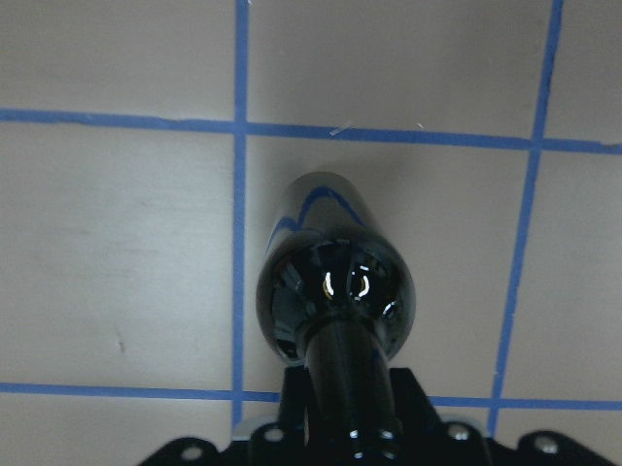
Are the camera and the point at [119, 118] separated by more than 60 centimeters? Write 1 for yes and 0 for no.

0

